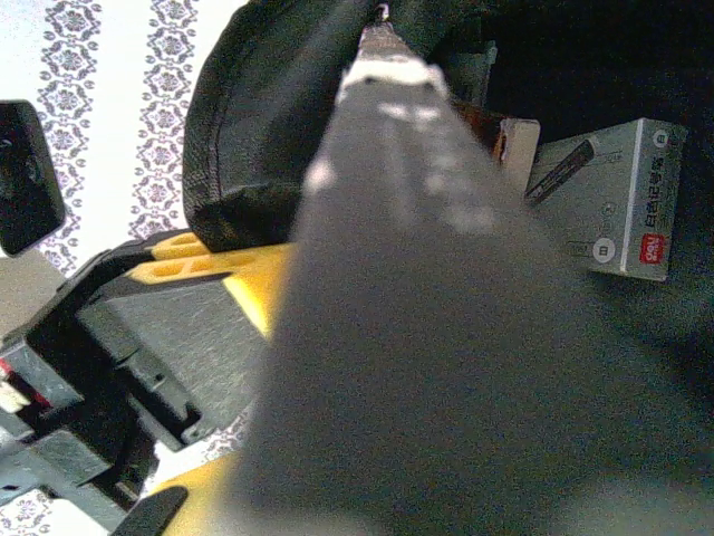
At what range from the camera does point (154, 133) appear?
2.259 feet

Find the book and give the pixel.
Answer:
[446,335]

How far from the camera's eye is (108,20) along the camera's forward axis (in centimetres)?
66.3

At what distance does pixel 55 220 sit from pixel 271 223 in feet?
0.257

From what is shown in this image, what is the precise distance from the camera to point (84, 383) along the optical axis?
5.01 inches

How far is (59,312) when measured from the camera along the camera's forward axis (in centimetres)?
13.2

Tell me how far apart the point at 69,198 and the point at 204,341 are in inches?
25.52

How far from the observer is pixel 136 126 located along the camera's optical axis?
67.9cm

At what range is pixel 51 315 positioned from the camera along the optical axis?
12.9 centimetres

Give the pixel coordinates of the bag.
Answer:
[256,123]

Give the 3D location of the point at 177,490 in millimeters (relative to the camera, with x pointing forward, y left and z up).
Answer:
(63, 26, -31)

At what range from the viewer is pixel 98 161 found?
2.164ft

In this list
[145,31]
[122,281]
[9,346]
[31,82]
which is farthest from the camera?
[145,31]

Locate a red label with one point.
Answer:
(652,249)

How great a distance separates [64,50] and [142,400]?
2.344 ft

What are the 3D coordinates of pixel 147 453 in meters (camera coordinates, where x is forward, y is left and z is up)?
(0.155, 0.075, -0.065)

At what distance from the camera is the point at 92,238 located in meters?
0.657

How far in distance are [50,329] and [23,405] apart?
23mm

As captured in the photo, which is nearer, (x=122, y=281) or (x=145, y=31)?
(x=122, y=281)

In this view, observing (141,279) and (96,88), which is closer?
(141,279)
